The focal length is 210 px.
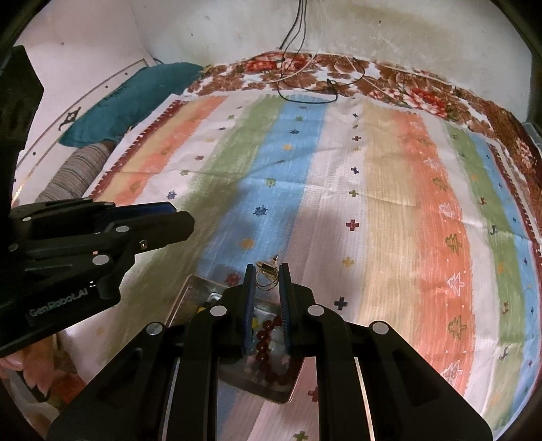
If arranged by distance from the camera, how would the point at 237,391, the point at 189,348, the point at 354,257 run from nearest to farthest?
the point at 189,348
the point at 237,391
the point at 354,257

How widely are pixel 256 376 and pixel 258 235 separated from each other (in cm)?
18.9

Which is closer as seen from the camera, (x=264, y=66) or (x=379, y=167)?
(x=379, y=167)

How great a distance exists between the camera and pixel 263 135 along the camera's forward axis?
440mm

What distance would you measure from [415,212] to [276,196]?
23.4 centimetres

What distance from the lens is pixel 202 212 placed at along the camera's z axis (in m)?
0.335

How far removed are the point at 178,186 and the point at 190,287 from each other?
0.799ft

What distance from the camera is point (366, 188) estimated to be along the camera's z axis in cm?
31.6

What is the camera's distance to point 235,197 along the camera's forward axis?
1.136 ft

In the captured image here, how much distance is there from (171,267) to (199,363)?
25.8 cm

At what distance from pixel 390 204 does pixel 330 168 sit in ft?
0.399

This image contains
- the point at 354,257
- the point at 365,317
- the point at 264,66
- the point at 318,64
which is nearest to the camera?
the point at 365,317

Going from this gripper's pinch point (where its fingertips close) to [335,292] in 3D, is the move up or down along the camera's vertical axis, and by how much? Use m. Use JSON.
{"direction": "down", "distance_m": 0.049}

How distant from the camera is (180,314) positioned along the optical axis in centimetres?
19.3

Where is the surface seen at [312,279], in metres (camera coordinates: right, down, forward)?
(0.052, 0.071, 0.249)

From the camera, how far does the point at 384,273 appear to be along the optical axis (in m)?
0.236

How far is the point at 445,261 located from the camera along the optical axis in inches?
8.88

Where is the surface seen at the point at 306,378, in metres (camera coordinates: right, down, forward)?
(0.039, 0.171, 0.178)

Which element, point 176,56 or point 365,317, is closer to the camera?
point 365,317

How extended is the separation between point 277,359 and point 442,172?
0.457 m

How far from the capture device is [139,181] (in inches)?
16.22

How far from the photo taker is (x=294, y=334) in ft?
0.228

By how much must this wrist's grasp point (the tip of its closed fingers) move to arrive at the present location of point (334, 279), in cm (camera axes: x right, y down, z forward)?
(7.8, 3.4, 11.5)

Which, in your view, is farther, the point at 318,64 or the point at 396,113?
the point at 318,64

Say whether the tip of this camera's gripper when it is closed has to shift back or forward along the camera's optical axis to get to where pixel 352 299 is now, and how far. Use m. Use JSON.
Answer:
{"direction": "forward", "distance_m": 0.096}

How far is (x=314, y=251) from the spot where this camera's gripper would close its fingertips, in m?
0.152

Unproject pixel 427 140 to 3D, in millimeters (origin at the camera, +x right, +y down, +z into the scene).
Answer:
(396, -205, 385)
